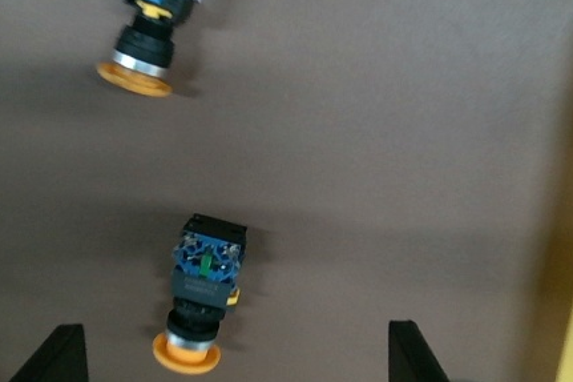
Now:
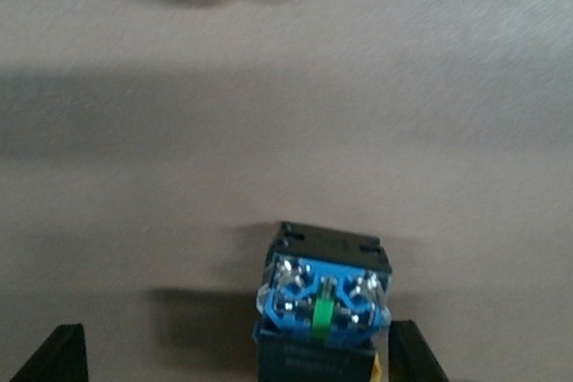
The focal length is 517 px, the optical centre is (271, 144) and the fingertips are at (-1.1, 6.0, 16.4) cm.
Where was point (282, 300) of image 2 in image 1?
[185, 254]
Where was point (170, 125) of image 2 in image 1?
[133, 154]
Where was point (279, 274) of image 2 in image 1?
[185, 241]
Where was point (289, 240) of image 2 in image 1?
[193, 223]
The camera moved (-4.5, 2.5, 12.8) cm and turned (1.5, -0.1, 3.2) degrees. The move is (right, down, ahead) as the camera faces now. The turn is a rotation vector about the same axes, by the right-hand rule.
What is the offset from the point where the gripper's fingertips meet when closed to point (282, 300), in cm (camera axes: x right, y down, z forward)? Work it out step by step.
Match in image 1: (185, 254)
Lens distortion: small
Corrected for the turn = (185, 254) rotated by (-1.5, 0.1, -3.2) degrees = (192, 273)
Parallax in x = 192 - 282 = -90 px
Pixels from centre = 192 - 271 = -79 px
Depth = (focal length · move right - pixels from centre · move ahead) / parallax = (517 · (-4.5) - (-79) · 12.8) / (-90) = (-2326.5 - (-1011.2)) / (-90) = -1315.3 / (-90) = 14.6 cm
Right of the camera = (x - centre x) · depth / focal length = (282 - 271) · 14.6 / 517 = 0.3 cm
Down from the camera = (y - centre y) · depth / focal length = (300 - 144) · 14.6 / 517 = 4.4 cm
Offset = (right, down, depth) - fingertips = (0.3, 4.4, 14.6) - (-1.1, 6.0, 16.4) = (1.4, -1.6, -1.8) cm
Would the fingertips close on that exact spot? maybe
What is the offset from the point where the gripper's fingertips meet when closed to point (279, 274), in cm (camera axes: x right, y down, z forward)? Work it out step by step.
Match in image 1: (185, 241)
Lens distortion: small
Corrected for the turn = (185, 241) rotated by (-1.5, 0.1, -3.2) degrees = (191, 260)
Parallax in x = 191 - 279 = -88 px
Pixels from centre = 191 - 271 = -80 px
Depth = (focal length · move right - pixels from centre · move ahead) / parallax = (517 · (-4.5) - (-80) · 12.8) / (-88) = (-2326.5 - (-1024)) / (-88) = -1302.5 / (-88) = 14.8 cm
Right of the camera = (x - centre x) · depth / focal length = (279 - 271) · 14.8 / 517 = 0.2 cm
Down from the camera = (y - centre y) · depth / focal length = (274 - 144) · 14.8 / 517 = 3.7 cm
Offset = (right, down, depth) - fingertips = (0.2, 3.7, 14.8) - (-1.1, 6.0, 16.4) = (1.3, -2.3, -1.6) cm
Would the fingertips close on that exact spot? no
